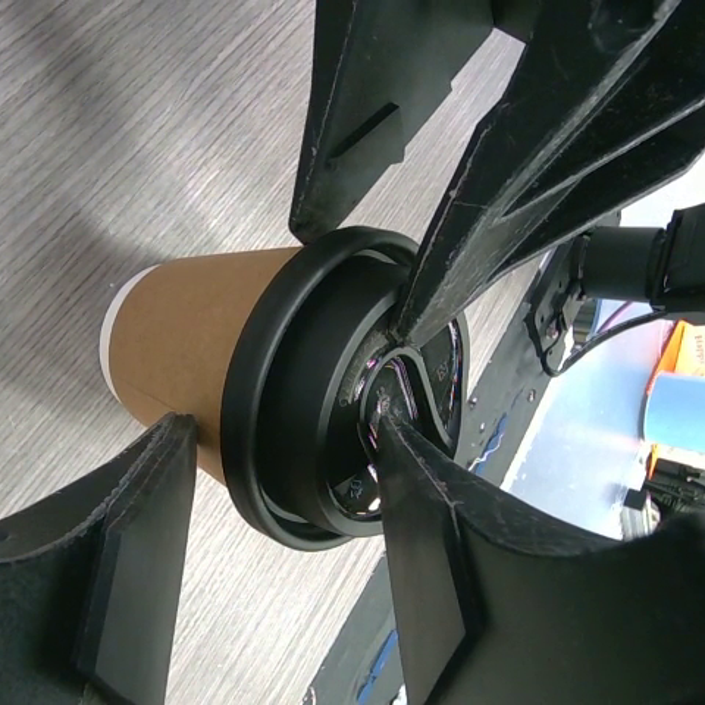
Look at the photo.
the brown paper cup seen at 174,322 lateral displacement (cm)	left 3.1
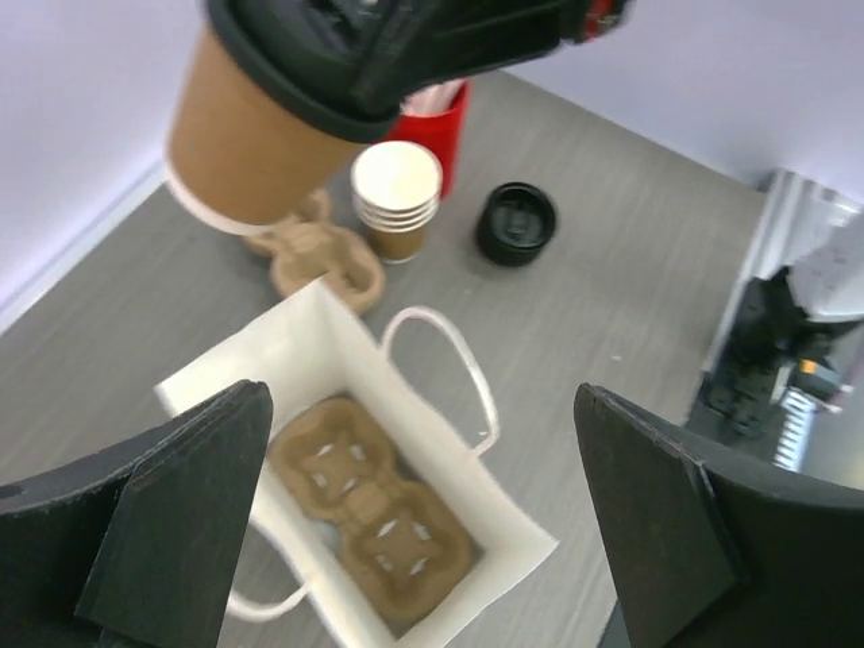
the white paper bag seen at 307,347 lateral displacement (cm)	left 9.3
